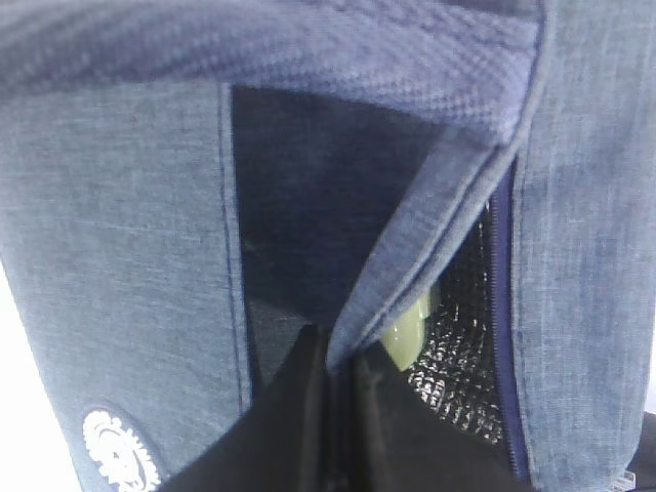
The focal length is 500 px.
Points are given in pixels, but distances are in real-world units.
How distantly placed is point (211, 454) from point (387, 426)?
0.026m

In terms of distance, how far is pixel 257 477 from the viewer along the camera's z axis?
2.48 inches

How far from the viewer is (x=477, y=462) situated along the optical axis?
6.7cm

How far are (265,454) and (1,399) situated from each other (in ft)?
0.847

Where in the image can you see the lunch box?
[411, 320]

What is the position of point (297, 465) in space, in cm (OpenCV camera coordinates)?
(-0.4, 3.1, 6.6)

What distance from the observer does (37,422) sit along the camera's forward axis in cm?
27.0

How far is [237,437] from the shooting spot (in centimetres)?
7.4

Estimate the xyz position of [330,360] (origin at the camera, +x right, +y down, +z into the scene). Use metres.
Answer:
(0.000, 0.026, 0.101)

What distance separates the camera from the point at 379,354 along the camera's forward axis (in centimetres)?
10.1

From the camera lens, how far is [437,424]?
7.8cm

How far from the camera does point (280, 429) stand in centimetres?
7.5

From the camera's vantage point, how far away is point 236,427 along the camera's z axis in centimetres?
7.7
